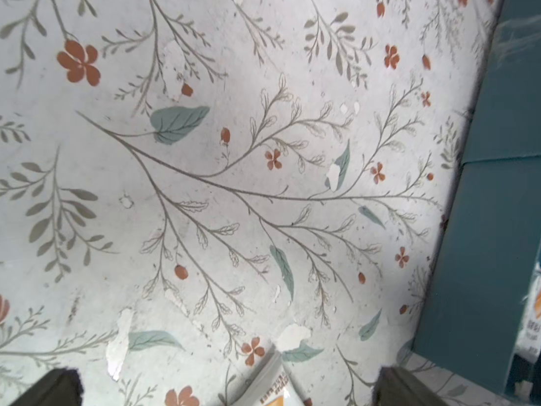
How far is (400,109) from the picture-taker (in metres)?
0.248

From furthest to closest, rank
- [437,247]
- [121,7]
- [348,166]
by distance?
[437,247], [348,166], [121,7]

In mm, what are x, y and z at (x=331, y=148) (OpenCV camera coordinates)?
(37, -33, 214)

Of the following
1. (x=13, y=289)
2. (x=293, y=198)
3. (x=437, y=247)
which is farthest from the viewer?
(x=437, y=247)

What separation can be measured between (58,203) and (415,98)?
243mm

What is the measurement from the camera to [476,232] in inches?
9.91

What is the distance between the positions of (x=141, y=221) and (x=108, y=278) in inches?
1.12

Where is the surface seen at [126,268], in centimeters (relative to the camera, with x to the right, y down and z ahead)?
(-6.8, 2.9, 15.0)

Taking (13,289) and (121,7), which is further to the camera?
(121,7)

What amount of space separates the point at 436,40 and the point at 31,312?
312 millimetres

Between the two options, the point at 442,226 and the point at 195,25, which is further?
the point at 442,226

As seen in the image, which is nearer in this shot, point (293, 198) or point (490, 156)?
point (293, 198)

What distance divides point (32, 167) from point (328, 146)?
160 millimetres

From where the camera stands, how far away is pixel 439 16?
10.72 inches

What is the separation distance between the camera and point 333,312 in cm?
21.5

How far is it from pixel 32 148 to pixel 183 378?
0.123m

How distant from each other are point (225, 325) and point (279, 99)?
12.3 centimetres

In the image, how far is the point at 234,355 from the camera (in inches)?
7.07

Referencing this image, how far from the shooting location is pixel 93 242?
142 mm

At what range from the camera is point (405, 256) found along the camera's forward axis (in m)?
0.252

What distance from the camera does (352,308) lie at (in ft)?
0.734

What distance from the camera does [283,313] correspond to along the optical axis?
0.195m

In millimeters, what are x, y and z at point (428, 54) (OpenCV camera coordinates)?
(119, -107, 266)
